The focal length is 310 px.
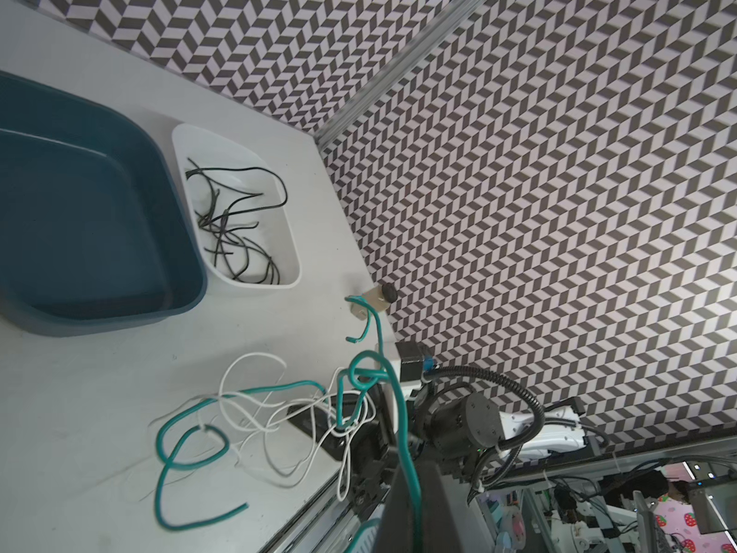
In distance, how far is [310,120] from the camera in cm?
88.0

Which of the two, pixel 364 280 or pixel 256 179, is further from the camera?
pixel 364 280

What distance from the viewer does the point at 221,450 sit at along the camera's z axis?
41.1cm

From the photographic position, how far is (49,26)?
1.724ft

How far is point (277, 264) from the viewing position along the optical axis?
1.970 ft

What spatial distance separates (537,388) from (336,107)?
83.2cm

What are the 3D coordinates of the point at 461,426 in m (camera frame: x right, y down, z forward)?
(0.099, 0.148, 0.305)

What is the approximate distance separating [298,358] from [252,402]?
0.364ft

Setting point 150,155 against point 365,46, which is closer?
point 150,155

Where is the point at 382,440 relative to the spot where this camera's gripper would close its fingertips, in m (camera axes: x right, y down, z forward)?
(0.004, 0.100, 0.217)

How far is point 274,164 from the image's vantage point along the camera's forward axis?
0.761m

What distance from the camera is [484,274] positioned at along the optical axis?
716 millimetres

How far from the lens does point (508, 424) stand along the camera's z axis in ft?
1.104

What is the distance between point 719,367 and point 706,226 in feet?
0.806

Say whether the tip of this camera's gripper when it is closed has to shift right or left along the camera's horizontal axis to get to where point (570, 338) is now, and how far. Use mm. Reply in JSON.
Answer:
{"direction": "right", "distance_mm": 430}

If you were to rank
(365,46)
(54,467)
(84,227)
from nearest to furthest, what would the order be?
(54,467) < (84,227) < (365,46)

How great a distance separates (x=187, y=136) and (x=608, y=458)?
93.9cm

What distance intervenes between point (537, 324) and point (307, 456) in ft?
1.756

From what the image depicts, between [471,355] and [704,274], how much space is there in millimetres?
476

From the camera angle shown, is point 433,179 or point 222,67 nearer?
point 222,67

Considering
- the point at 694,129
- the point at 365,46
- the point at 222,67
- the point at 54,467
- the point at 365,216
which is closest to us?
the point at 54,467

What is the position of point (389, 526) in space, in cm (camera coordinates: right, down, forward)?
(0.4, 5.0, 6.2)

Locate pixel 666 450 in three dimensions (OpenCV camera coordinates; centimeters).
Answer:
(57.6, 31.3, 50.1)

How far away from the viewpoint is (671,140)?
0.512 meters

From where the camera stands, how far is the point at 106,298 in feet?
1.330

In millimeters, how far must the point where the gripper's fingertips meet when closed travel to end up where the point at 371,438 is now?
248

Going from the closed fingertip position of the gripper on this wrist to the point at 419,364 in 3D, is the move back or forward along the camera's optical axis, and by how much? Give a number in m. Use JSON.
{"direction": "forward", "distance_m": 0.222}
